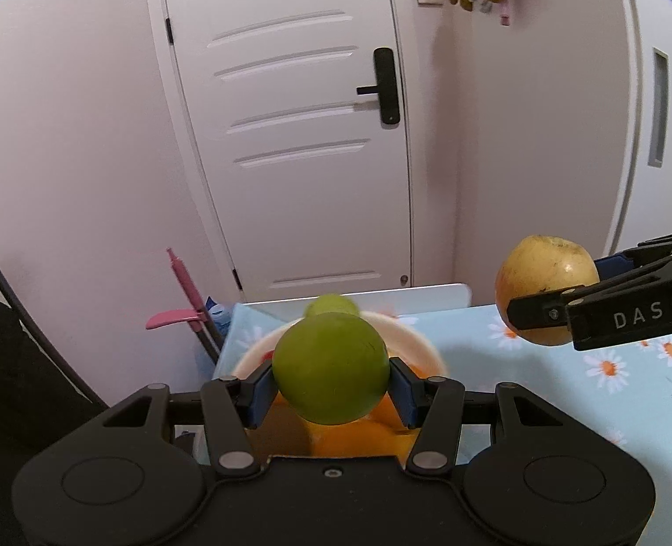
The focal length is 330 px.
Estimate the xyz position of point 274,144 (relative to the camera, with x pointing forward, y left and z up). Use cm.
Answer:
(110.1, 21.8, 46.0)

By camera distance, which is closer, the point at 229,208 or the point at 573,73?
the point at 573,73

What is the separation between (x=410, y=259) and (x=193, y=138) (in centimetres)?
100.5

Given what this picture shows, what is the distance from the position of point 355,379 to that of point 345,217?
1.172 m

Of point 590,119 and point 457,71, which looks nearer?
point 590,119

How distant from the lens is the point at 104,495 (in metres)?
0.038

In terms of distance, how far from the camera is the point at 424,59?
0.912 m

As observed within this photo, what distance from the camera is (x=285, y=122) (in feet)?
3.466

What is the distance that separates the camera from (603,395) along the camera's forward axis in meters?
0.236

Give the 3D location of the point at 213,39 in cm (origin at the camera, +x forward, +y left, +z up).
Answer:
(86.5, 42.0, 81.6)

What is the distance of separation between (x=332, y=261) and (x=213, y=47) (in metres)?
0.977

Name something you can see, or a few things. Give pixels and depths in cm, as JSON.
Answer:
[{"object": "white fruit bowl", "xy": [419, 343], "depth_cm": 30.3}, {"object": "light blue daisy cloth", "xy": [558, 382], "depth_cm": 26.6}, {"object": "green apple", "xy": [331, 368], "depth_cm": 11.8}, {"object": "white door", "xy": [302, 140], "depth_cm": 109.3}]

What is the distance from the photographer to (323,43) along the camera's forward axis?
2.940 feet

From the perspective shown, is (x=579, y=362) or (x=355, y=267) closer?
(x=579, y=362)

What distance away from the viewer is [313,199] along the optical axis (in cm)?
121.9

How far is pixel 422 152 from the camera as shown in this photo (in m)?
1.107

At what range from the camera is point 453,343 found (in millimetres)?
335

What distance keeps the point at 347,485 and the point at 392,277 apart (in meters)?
1.397
